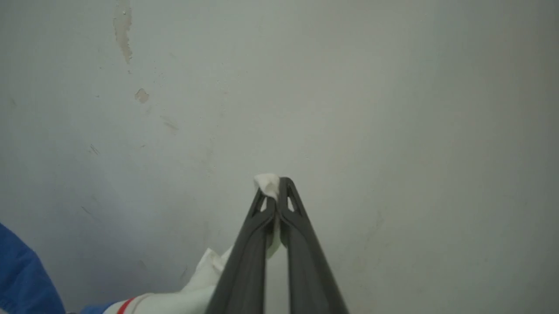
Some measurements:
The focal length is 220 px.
Q: From the camera's viewpoint, is point (374,291) closer in than point (210,101)?
A: No.
Q: Next, the distance between point (374,291) and point (46,69).
A: 51.6 centimetres.
Q: From this vantage point, how far off is point (498,247)?
A: 26.5 centimetres.
